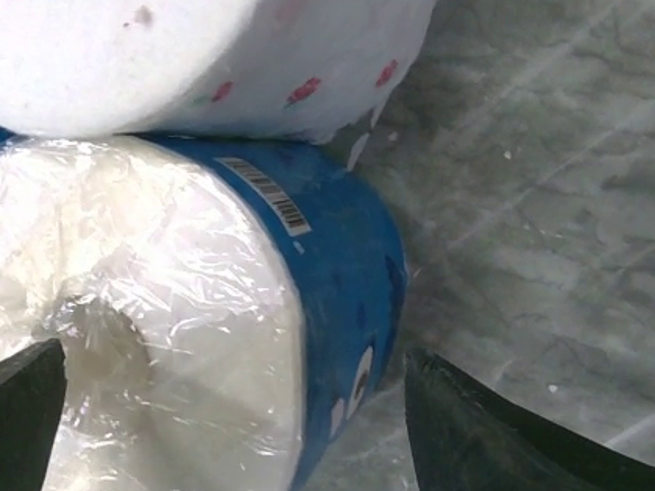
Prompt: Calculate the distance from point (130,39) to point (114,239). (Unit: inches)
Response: 1.7

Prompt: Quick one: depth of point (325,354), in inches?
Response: 5.9

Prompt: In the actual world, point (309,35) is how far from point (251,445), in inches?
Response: 3.5

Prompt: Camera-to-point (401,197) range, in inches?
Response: 9.1

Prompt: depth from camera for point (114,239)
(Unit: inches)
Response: 5.7

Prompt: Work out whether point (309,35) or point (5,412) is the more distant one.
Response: point (309,35)

